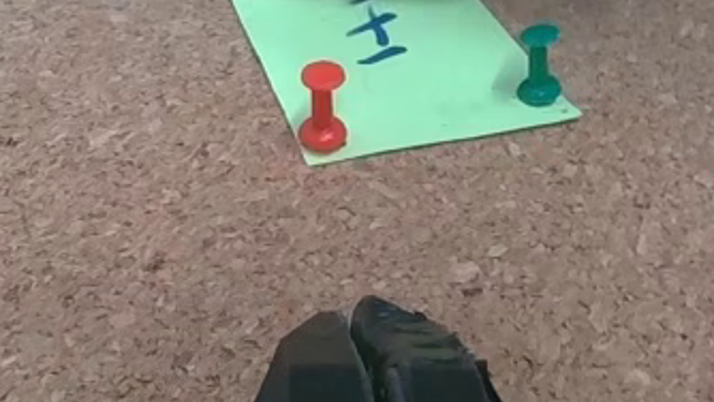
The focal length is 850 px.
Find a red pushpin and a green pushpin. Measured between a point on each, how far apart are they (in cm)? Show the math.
Red pushpin: pixel (321, 101), depth ≈ 13.2 cm
Green pushpin: pixel (539, 67), depth ≈ 14.7 cm
Difference across the image ≈ 4.0 cm
Depth difference = 14.7 − 13.2 = 1.5 cm
Total distance = √(difference across the image² + depth difference²) = √(4.0² + 1.5²) = 4.3 cm
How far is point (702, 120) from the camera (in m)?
0.150
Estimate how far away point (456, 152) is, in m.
0.141
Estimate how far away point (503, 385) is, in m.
0.110
